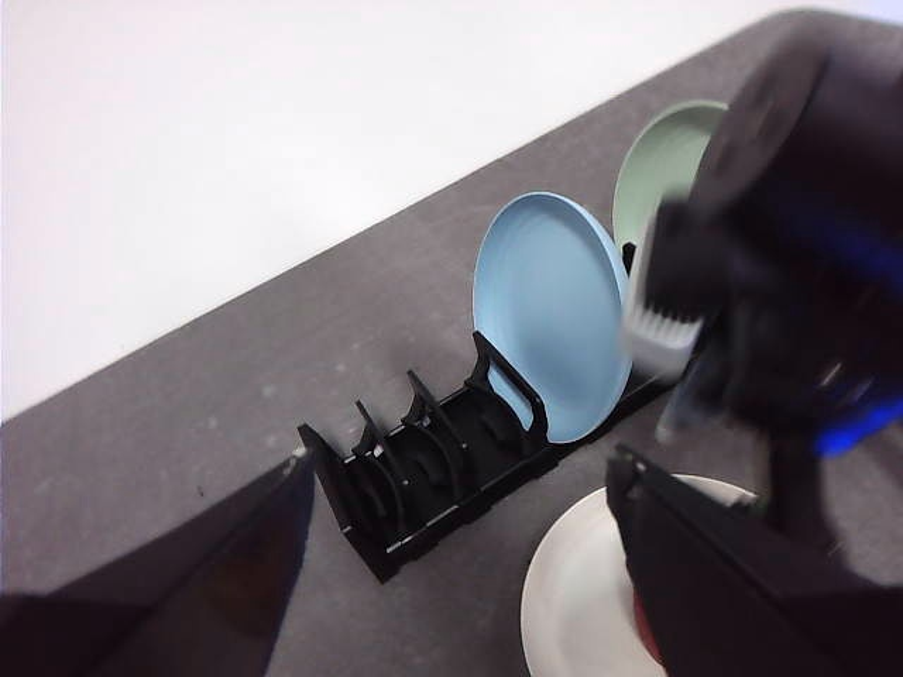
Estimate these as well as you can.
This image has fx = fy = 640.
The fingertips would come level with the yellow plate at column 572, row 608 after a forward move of 240 mm.
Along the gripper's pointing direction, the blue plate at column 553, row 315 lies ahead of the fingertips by 400 mm.
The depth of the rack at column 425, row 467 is 556 mm.
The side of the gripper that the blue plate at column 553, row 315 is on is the right.
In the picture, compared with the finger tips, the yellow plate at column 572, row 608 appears lower.
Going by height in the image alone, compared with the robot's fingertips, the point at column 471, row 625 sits lower.
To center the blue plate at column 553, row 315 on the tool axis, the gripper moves 78 mm to the right and 99 mm down.
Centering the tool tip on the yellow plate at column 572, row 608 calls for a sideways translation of 77 mm to the right.
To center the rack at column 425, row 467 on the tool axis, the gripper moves 32 mm to the left and 227 mm down.
